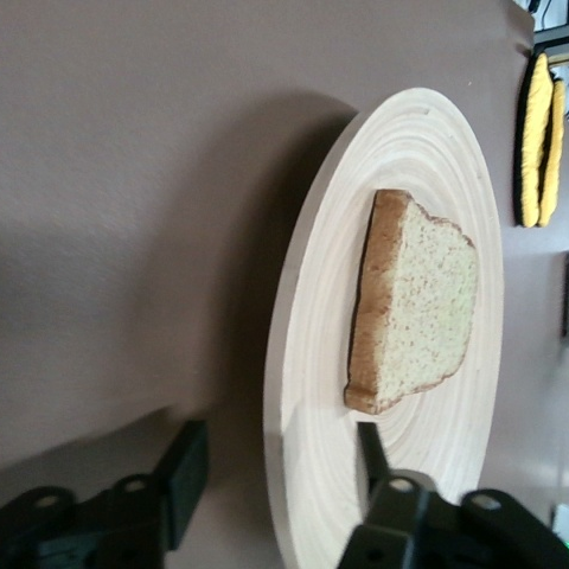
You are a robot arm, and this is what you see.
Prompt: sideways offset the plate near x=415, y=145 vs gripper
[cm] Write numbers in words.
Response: right by seven centimetres

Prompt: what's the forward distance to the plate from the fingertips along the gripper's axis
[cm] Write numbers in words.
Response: ten centimetres

